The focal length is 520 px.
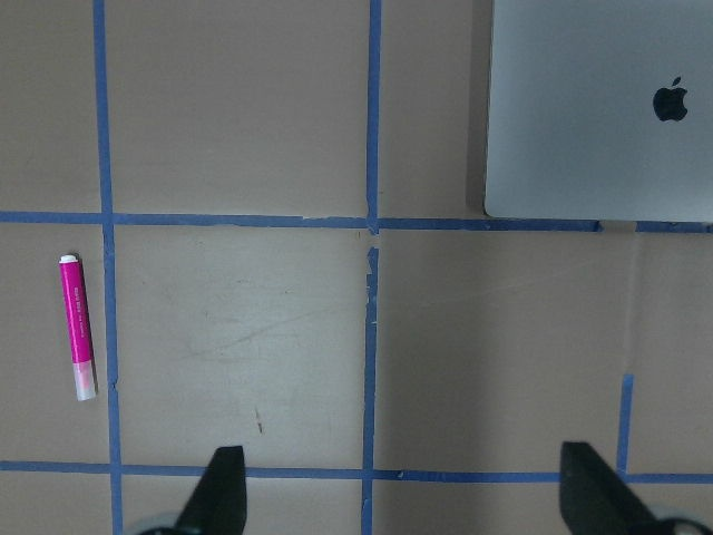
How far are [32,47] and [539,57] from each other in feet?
1.39

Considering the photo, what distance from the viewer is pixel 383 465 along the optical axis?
0.49 m

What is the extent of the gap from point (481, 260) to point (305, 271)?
0.513 ft

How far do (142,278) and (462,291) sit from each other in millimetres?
287

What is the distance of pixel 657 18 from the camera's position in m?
0.42

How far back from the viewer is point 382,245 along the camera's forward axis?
460mm

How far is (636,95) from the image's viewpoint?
1.427 feet

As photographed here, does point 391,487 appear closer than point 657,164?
No

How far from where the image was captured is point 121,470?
48.7 centimetres

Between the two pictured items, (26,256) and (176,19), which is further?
(26,256)

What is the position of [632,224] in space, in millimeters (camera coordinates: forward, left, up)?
(459, -235, 37)

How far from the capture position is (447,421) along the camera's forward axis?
1.586ft

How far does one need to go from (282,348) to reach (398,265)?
0.13 metres

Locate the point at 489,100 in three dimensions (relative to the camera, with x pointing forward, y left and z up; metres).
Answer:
(0.434, -0.103, 0.137)

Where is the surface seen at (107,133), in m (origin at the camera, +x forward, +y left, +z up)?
(0.446, 0.221, 0.114)

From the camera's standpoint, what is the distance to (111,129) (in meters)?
0.45

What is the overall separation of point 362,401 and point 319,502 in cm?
10.7

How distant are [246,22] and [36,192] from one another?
0.772 ft

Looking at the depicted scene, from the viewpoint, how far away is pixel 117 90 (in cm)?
43.9

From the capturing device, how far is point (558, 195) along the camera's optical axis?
0.45 meters

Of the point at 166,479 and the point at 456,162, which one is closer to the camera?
the point at 456,162
